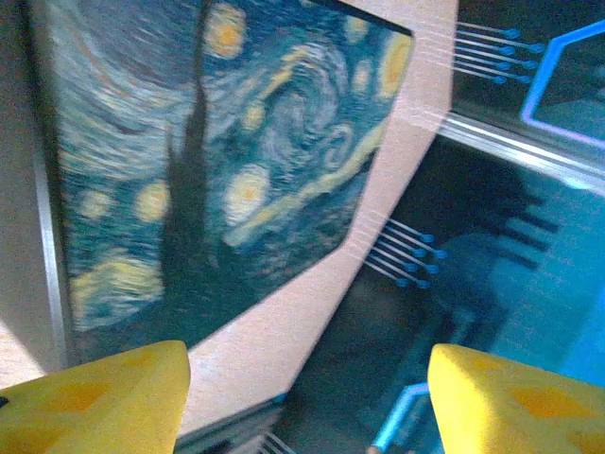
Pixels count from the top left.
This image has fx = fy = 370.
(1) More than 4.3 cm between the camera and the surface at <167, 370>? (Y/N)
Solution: Y
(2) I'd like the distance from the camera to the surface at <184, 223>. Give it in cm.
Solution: I'd say 14.9 cm.
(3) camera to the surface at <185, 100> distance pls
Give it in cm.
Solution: 12.2 cm.
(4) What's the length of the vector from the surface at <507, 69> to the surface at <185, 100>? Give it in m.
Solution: About 0.659 m, straight-line.
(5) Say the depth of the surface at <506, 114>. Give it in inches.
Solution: 28.3 in from the camera.
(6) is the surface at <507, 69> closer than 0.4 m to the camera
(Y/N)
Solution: N
